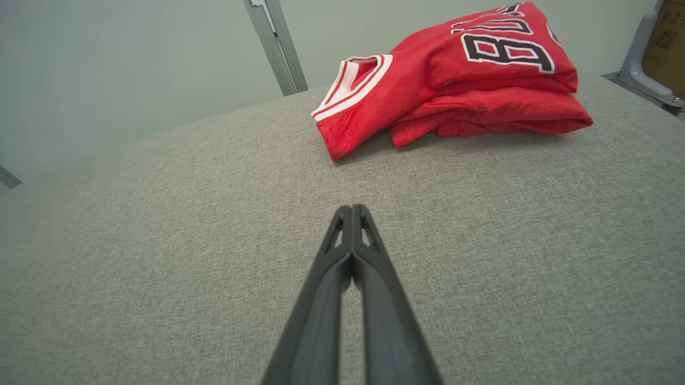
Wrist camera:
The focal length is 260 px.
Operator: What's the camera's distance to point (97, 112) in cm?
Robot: 67.2
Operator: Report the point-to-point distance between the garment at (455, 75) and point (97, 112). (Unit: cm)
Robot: 88.0
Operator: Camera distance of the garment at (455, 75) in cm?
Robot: 20.5
